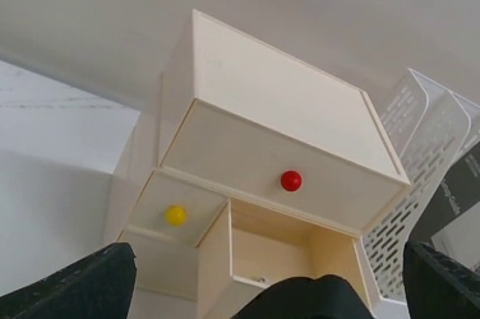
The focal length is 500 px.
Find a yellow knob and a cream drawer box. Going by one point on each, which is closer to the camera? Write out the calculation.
Yellow knob: pixel (174, 216), depth: about 45.6 cm
Cream drawer box: pixel (248, 115), depth: about 40.8 cm
Comparison: 40.8 < 45.6
Closer: cream drawer box
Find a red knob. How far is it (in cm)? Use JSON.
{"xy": [290, 179], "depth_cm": 44.7}
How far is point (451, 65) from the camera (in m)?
0.816
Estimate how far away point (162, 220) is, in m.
0.466
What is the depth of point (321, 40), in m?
0.751
